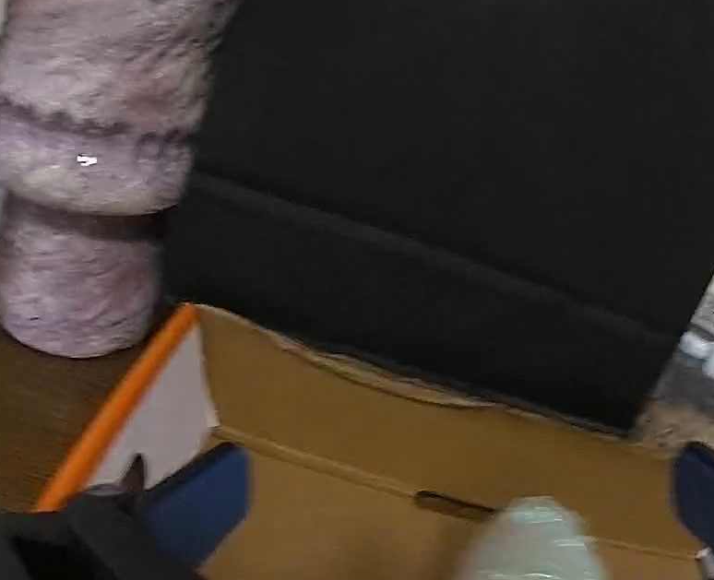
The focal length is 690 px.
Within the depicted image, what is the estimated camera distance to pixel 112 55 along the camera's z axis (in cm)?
28.2

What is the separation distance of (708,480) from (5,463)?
0.955ft

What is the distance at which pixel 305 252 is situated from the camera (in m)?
0.322

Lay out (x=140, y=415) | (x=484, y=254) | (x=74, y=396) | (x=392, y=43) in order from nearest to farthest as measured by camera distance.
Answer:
1. (x=140, y=415)
2. (x=392, y=43)
3. (x=484, y=254)
4. (x=74, y=396)

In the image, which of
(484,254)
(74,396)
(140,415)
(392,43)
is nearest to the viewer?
(140,415)

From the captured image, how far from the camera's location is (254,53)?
0.290 meters

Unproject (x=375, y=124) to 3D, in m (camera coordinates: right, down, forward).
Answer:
(0.007, -0.073, 0.298)

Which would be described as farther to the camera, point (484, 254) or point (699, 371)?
point (699, 371)

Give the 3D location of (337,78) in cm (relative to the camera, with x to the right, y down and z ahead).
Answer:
(-1.0, -9.2, 29.2)

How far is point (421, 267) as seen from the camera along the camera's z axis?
1.049ft

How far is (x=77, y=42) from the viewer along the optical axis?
0.276 meters

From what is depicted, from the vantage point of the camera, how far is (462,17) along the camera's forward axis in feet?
0.905

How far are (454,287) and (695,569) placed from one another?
22.2 cm

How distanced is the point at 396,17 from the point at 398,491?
23.0cm

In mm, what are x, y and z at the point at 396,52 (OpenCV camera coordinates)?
(15, -102, 285)

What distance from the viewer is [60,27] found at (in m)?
0.273

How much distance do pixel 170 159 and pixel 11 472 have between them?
0.166 metres

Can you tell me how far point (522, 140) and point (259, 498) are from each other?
0.206m

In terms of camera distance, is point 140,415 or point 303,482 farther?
point 303,482

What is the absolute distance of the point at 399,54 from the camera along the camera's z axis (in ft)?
0.936

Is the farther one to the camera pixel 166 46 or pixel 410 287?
pixel 410 287

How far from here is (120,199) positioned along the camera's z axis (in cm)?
31.5

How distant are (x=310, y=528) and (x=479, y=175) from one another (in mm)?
181
